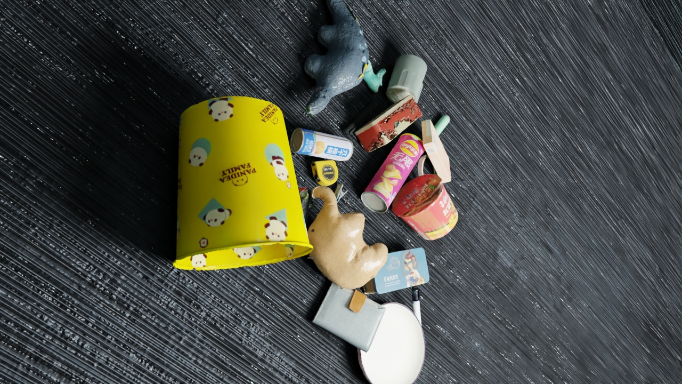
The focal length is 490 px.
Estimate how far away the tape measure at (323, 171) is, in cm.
107.2
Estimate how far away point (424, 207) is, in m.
1.124
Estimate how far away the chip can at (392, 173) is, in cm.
116.9
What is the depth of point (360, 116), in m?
1.162
